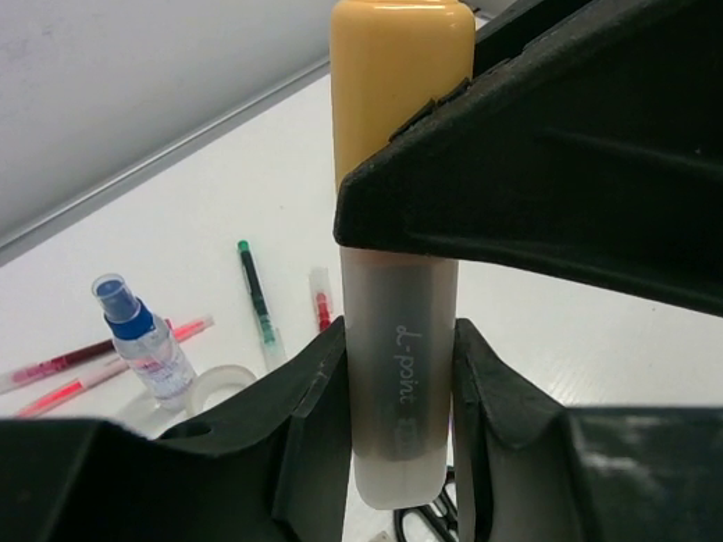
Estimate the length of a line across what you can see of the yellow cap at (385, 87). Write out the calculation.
Actual size ≈ 2.3 cm
Edge pixels: (331, 89), (457, 86)
Size in pixels = √((457 − 331)² + (89 − 86)²) = 126 px
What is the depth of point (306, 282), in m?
0.460
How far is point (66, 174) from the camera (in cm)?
53.9
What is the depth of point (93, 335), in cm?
42.2
